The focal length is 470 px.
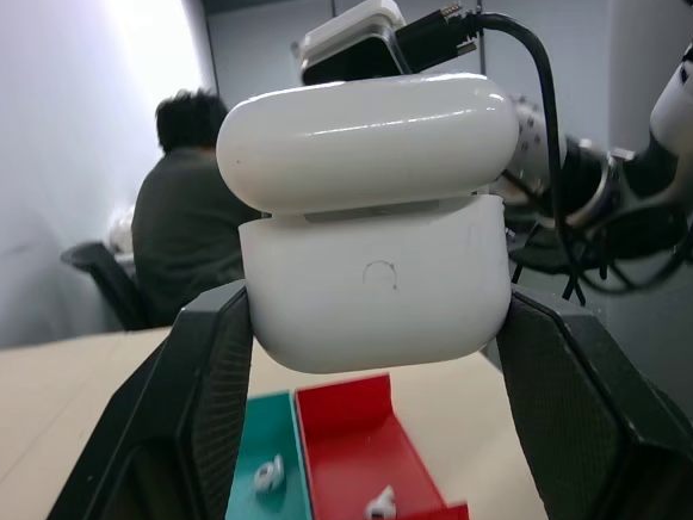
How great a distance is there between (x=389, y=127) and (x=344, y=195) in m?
0.013

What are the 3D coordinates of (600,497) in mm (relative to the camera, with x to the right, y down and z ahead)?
(33, 31, 62)

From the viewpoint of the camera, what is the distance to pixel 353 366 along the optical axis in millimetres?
91

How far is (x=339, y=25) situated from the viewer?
20.7 cm

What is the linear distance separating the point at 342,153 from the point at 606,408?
52 mm

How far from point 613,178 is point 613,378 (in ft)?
0.981

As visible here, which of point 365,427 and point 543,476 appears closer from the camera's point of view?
point 543,476

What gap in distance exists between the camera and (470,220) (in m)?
0.086

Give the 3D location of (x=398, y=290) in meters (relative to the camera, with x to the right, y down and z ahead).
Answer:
(0.009, 0.006, 0.085)

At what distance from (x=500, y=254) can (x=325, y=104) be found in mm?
42

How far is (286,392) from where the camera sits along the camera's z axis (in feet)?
1.294

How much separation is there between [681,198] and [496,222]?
298mm

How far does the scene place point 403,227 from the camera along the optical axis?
86 mm

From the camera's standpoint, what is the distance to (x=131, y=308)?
1003 millimetres

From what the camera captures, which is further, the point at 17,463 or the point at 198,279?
the point at 198,279

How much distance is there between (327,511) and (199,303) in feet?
0.886

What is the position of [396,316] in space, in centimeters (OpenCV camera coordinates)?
(0.9, 1.0, 8.5)

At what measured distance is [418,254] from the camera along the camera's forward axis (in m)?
0.085

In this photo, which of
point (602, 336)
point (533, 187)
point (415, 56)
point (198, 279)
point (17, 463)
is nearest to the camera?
point (602, 336)

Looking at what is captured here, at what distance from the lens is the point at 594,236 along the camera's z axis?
13.19 inches

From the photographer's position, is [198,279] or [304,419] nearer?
[304,419]

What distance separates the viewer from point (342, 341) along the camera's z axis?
8.5 cm

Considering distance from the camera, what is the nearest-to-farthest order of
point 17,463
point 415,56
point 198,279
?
1. point 415,56
2. point 17,463
3. point 198,279
